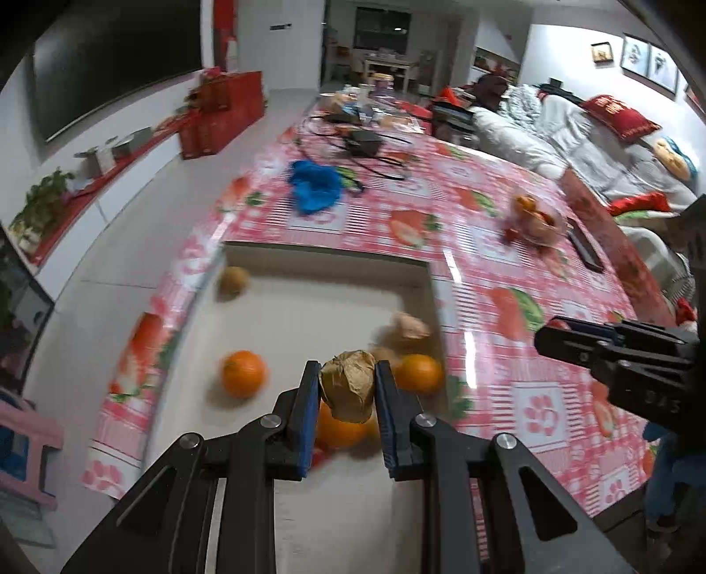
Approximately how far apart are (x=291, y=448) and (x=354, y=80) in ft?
18.699

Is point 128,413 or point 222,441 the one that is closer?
point 222,441

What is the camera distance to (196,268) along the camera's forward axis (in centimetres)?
25.2

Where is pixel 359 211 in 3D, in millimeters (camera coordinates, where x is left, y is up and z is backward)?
(-18, 120, -350)

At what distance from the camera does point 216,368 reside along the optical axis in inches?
7.94

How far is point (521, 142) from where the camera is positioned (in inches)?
50.59

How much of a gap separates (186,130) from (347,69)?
4.170m

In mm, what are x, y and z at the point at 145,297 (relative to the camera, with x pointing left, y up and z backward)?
(805, 15, -875)

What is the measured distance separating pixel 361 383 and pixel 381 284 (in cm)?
17.7

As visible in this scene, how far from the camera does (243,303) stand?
243 millimetres

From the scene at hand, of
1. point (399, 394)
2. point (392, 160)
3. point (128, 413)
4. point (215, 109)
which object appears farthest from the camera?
point (215, 109)

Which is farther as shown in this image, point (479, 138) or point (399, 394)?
point (479, 138)

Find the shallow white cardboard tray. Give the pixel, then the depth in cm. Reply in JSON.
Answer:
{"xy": [326, 252], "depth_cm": 25.3}

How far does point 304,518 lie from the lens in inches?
5.49

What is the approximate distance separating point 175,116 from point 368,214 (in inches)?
96.71

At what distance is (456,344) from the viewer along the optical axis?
0.237m

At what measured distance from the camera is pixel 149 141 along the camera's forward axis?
4.128ft

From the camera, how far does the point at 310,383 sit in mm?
98
